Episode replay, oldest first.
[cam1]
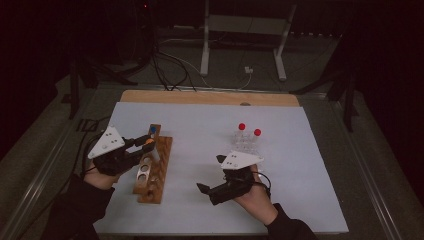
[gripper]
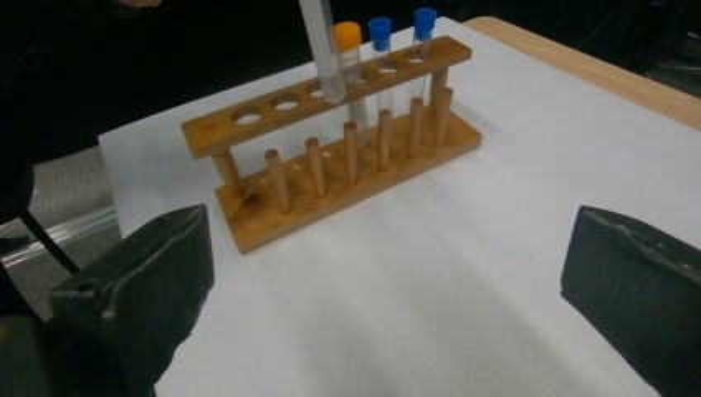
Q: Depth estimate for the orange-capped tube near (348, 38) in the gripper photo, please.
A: 0.248m
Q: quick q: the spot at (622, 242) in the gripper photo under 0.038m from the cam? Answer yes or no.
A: No
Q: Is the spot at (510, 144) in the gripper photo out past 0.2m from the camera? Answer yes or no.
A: Yes
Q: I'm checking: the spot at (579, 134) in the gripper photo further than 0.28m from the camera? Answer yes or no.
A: Yes
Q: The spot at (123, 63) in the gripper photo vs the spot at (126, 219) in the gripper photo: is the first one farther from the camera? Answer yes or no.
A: Yes
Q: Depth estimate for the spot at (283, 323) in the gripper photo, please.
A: 0.239m
